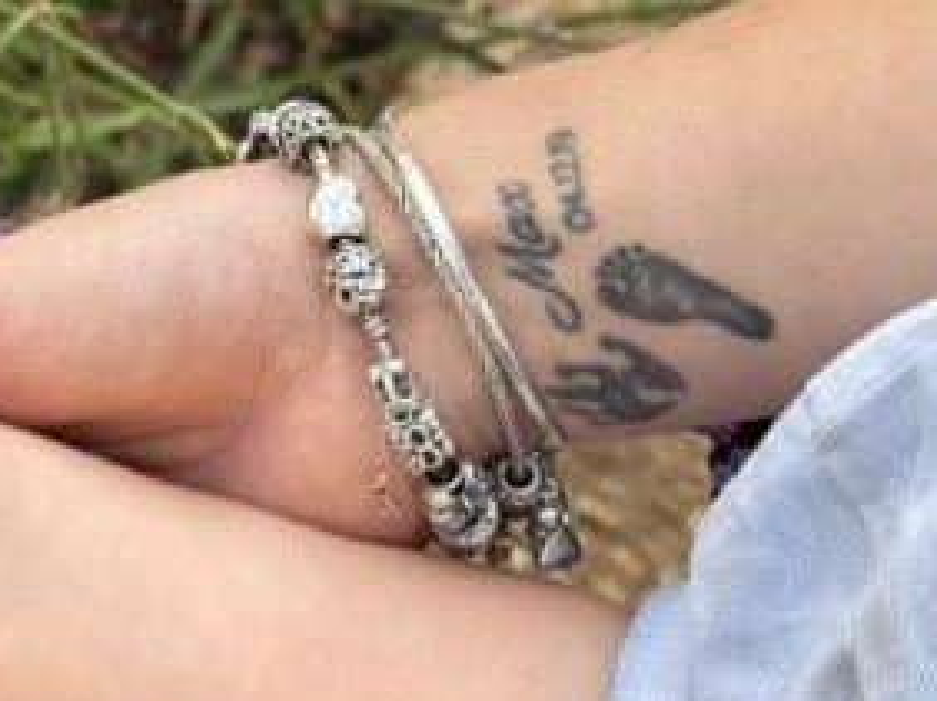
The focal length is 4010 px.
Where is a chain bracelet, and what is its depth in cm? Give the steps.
Position in the image: (400, 400)
Opposite edges: (304, 101), (539, 566)
Span in pixels = √((539 − 304)² + (566 − 101)²) = 521 px
Physical span ≈ 7.3 cm
Depth = focal length × physical span / span in pixels = 4010 × 7.3 / 521 = 56.2 cm
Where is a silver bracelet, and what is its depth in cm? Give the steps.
Position in the image: (363, 303)
Opposite edges: (284, 104), (480, 556)
Span in pixels = √((480 − 284)² + (556 − 104)²) = 493 px
Physical span ≈ 6.9 cm
Depth = focal length × physical span / span in pixels = 4010 × 6.9 / 493 = 56.1 cm
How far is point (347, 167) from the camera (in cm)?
56.7
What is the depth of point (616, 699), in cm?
52.5
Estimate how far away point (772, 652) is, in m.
0.503
